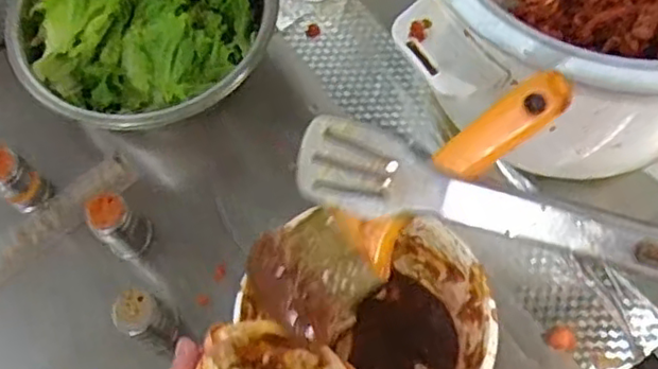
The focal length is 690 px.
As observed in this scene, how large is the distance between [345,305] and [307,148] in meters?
0.080

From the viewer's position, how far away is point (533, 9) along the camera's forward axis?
660 millimetres

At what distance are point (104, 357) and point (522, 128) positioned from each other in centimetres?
47.8

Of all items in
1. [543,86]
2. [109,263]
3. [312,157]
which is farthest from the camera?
[109,263]

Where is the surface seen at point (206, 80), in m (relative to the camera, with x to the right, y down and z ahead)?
(-0.125, -0.107, 0.708)

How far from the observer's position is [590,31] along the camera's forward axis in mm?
606

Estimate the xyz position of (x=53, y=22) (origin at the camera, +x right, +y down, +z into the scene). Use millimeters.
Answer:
(-280, -165, 705)

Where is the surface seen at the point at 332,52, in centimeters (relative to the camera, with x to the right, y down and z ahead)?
(0.4, -14.7, 77.4)

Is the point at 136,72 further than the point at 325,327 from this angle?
Yes

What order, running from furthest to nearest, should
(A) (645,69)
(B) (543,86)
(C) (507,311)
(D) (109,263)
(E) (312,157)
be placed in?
(D) (109,263), (C) (507,311), (A) (645,69), (E) (312,157), (B) (543,86)

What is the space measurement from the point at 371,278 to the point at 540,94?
0.117m

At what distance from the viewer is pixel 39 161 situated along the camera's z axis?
0.816m

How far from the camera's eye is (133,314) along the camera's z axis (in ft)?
1.952

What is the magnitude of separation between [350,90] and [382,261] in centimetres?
44.3

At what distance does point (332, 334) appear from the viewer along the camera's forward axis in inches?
13.63

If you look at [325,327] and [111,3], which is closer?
[325,327]

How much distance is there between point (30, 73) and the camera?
67.6 cm

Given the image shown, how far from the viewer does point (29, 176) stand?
2.211 ft

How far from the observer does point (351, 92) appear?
2.469 ft

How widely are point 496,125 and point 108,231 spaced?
43.3cm

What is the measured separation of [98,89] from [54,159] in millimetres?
173

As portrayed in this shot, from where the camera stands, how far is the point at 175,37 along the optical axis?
689 millimetres

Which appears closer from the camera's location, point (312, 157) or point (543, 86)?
point (543, 86)
